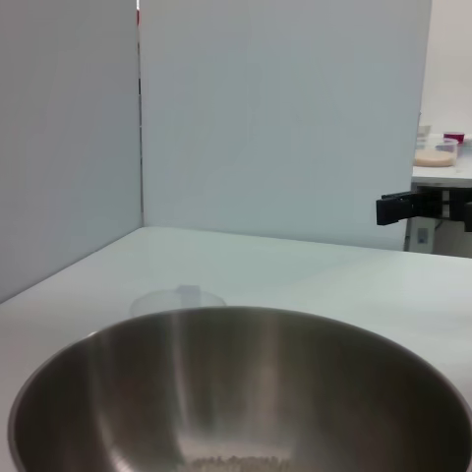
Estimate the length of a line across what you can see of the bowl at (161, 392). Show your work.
Actual span ≈ 22.0 cm
Edges: (22, 389), (455, 389)
Span in the image = 455 - 22 = 433 px
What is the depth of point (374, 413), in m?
0.360
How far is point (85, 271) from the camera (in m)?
0.733
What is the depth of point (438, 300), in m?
0.658
